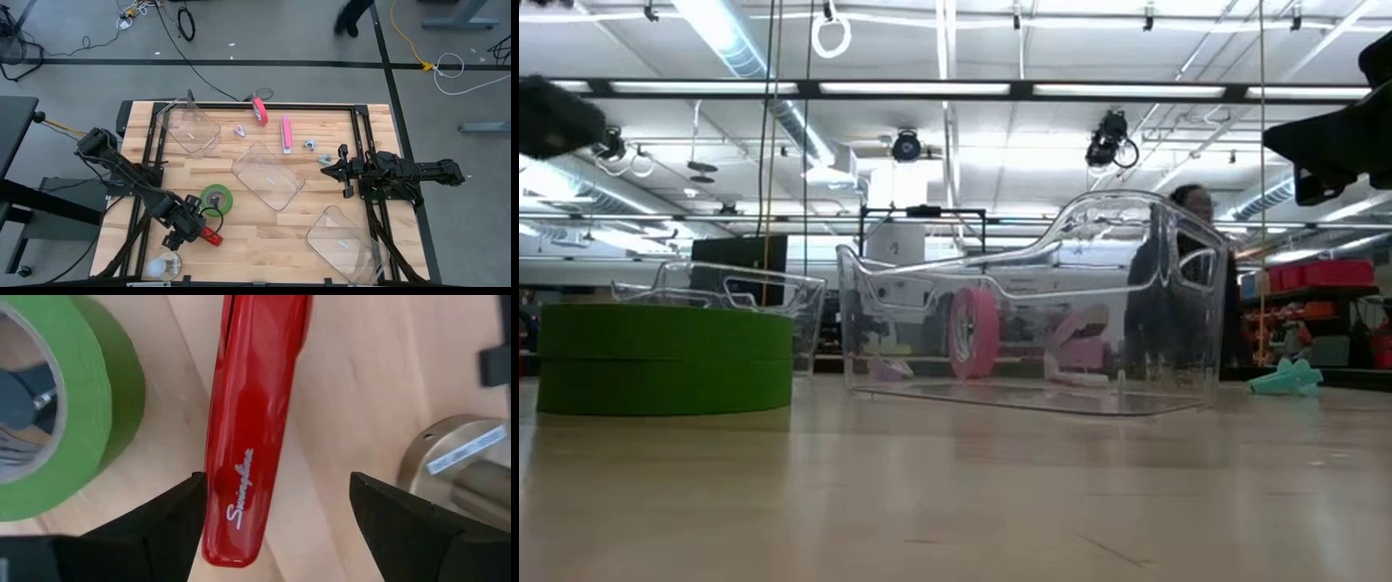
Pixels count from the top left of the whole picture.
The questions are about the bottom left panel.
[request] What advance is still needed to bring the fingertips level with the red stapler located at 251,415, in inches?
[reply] ~0.5 inches
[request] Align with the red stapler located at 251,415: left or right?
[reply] left
